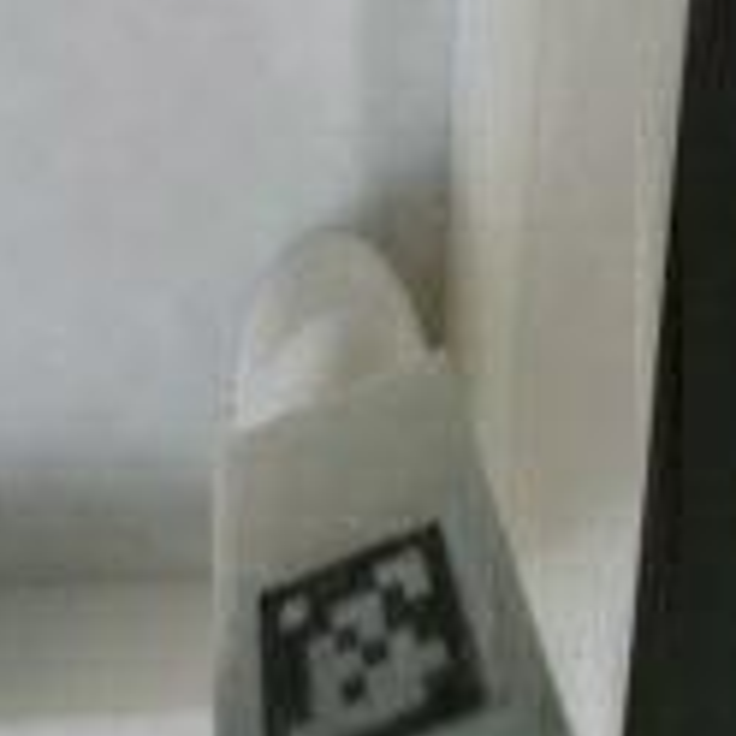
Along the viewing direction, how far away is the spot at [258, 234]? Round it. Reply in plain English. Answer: I'd say 15 cm.
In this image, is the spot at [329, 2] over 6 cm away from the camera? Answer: yes
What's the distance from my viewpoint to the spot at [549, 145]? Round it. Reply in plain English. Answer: The camera is 13 cm from the spot at [549, 145].
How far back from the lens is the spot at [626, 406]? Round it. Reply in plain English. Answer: Around 14 cm.
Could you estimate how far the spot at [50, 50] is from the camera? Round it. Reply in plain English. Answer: Looks like 14 cm.
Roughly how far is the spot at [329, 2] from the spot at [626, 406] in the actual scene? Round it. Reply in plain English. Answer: 6 cm or so.
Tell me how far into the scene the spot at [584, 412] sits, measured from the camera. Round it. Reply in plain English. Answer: Estimated at 14 cm.
